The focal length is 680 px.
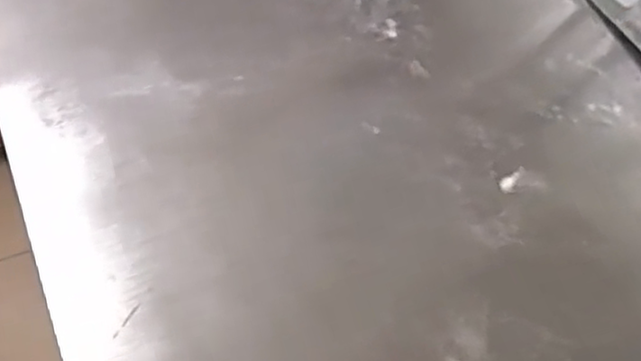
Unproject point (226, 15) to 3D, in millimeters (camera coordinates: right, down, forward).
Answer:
(-109, -192, 774)

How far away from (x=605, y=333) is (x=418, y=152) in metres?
0.239

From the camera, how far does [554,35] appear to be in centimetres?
102.0

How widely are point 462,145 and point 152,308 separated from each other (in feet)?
1.215

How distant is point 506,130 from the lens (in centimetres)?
78.7

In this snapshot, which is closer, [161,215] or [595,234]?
[161,215]

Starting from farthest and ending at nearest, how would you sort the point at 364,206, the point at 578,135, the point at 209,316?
the point at 578,135 > the point at 364,206 > the point at 209,316

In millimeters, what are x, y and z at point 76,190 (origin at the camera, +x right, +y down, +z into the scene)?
(-251, 12, 669)

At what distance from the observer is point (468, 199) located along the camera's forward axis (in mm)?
747

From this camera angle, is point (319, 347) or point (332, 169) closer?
point (319, 347)

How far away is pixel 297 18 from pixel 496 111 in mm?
245

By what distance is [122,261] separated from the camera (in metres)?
0.652

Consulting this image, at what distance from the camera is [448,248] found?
71.9cm

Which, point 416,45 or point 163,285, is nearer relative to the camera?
point 163,285

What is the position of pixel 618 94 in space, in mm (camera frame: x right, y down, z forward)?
(324, -99, 827)

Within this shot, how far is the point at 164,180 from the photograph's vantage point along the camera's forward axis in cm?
69.0

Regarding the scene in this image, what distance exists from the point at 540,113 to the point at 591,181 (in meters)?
0.089

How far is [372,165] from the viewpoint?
739 millimetres

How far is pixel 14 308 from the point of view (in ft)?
4.462

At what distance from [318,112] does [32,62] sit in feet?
1.068

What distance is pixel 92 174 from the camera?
0.678 metres

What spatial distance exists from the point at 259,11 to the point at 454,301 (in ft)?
1.251

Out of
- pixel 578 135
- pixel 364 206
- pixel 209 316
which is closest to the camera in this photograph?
pixel 209 316
